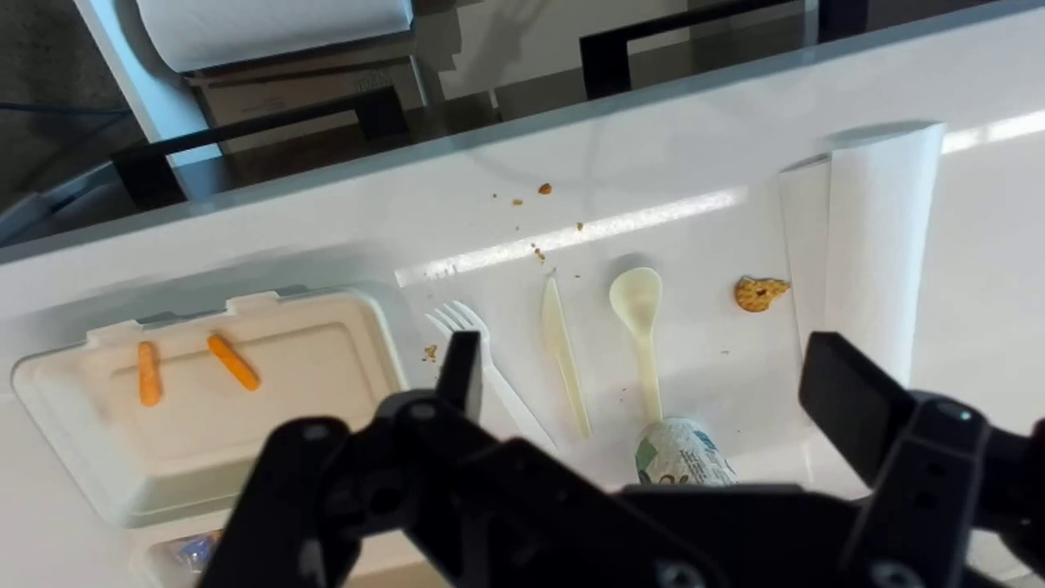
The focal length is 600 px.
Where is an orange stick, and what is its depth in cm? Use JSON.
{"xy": [219, 345], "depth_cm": 38.8}
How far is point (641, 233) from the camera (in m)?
0.390
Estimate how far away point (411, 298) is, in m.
0.395
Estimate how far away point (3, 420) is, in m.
0.408
